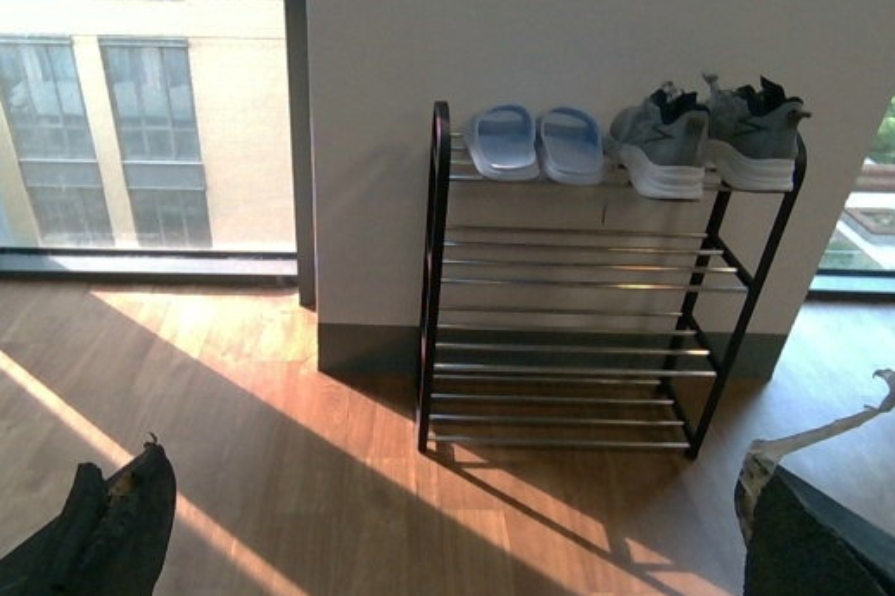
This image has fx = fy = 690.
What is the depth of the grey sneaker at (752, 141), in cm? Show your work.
Physical size ≈ 11.8 cm
Endpoints: (750, 190), (756, 92)
Apparent size = √((756 - 750)² + (190 - 92)²) = 98 px
Distance from the camera = focal length × physical size / apparent size = 690 × 11.8 / 98 = 83.1 cm
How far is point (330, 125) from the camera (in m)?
1.07
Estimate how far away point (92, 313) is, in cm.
147.0
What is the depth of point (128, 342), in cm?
138.5
